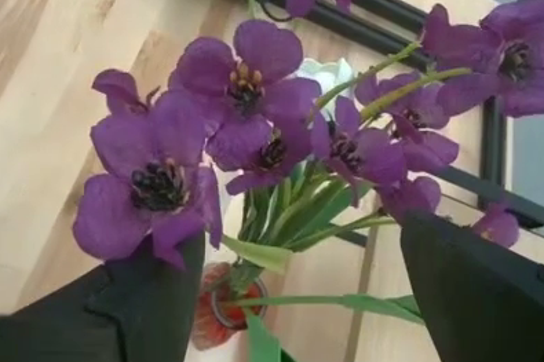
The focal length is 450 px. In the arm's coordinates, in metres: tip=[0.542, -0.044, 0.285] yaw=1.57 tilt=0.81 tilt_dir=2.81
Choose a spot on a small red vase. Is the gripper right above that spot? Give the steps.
Small red vase: pixel (219, 320)
Going straight down, the gripper lands at: (158, 302)
Error right in the image ≈ 0.033 m
Error up in the image ≈ -0.015 m
Image right, in the arm's axes = (cos(yaw), sin(yaw)) = (cos(1.57), sin(1.57)) = (0.001, 1.000)
Image up, in the arm's axes = (-sin(yaw), cos(yaw)) = (-1.000, 0.001)
Move = error right × image right + error up × image up = 0.033 × (0.001, 1.000) + (-0.015) × (-1.000, 0.001) = (0.015, 0.033) m
New position = tip + move = (0.542, -0.044) + (0.015, 0.033) = (0.557, -0.011) m
Distance to move = √(0.015² + 0.033²) = 0.036 m
Lined up (within 0.02 m)? 0.036 ≥ 0.02, so no
